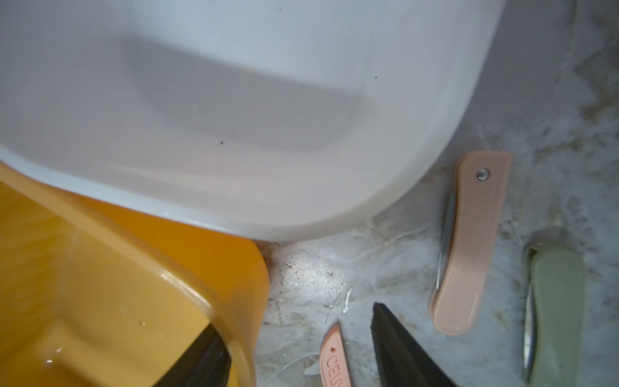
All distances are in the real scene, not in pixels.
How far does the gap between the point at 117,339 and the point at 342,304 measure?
17.5cm

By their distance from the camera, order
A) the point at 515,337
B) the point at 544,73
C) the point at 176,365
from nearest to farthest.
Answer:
the point at 176,365 < the point at 544,73 < the point at 515,337

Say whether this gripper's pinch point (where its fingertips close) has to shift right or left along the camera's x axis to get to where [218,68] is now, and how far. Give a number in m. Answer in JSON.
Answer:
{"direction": "left", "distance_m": 0.047}

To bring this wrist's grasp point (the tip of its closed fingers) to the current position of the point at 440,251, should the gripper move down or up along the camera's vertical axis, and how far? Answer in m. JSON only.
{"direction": "up", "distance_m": 0.019}

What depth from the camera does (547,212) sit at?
115 millimetres

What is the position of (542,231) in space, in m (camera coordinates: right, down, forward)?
(0.128, 0.020, 0.117)

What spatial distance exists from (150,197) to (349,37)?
0.11 meters

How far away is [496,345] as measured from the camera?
136mm

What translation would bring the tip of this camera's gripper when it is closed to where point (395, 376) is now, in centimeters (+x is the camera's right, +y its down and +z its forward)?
(3.2, 1.1, -1.7)

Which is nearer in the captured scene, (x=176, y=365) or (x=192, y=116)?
(x=176, y=365)

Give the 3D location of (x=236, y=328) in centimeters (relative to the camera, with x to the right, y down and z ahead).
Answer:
(-2.4, 4.3, 7.4)

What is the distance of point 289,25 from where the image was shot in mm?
107

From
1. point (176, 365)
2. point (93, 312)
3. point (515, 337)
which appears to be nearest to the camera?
point (176, 365)

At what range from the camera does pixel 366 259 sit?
5.25 inches

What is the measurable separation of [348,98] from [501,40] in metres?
0.07

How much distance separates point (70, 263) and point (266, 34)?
0.20 meters

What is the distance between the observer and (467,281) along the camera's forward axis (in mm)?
121

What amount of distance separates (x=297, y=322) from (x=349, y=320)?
0.117ft

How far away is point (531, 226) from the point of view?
11.7 centimetres

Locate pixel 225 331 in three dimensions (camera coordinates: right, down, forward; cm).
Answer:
(-2.7, 4.3, 7.3)

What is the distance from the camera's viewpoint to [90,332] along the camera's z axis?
0.17 m

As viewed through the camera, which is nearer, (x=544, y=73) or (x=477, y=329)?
(x=544, y=73)

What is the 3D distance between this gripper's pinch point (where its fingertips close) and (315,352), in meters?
0.08

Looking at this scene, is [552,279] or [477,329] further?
[477,329]

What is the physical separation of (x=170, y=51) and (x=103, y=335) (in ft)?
0.66

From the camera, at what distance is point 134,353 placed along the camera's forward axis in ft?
0.55

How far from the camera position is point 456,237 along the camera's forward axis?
0.12 meters
